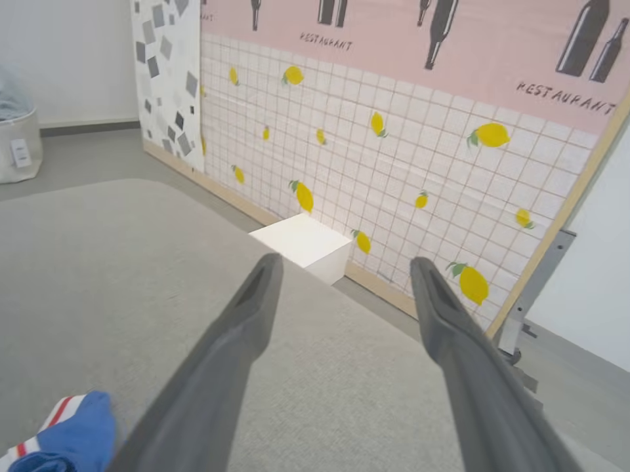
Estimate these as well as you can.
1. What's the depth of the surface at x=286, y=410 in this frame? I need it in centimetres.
30.0 centimetres
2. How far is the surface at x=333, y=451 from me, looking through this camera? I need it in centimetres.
27.4 centimetres
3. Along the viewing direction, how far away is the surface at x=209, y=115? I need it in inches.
51.5 inches
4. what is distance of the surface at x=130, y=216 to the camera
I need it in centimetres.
55.2 centimetres
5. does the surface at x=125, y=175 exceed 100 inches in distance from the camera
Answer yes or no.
no
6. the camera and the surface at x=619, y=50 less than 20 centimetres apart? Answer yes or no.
no
